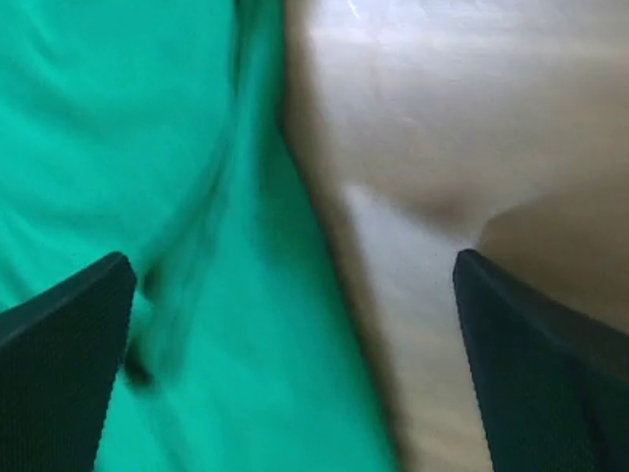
What's the distance from my viewpoint to pixel (x=86, y=194)? Report lengths in centimeters. Answer in JSON.
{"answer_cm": 21.8}
Pixel (x=105, y=72): more than 38 cm from the lens or not? Answer in JSON.
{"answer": false}
Does pixel (x=323, y=434) lie beyond 31 cm of the camera? Answer in JSON.
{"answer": false}
camera to pixel (x=626, y=288) distance pls
Report lengths in centimeters. Answer in JSON.
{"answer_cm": 13.7}
How far is pixel (x=323, y=434) located from pixel (x=105, y=72)? Report lengths in centimeters. Answer in JSON.
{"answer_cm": 13.1}
In this image, which is closer: pixel (x=429, y=297) or pixel (x=11, y=58)? Answer in JSON.
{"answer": "pixel (x=429, y=297)"}
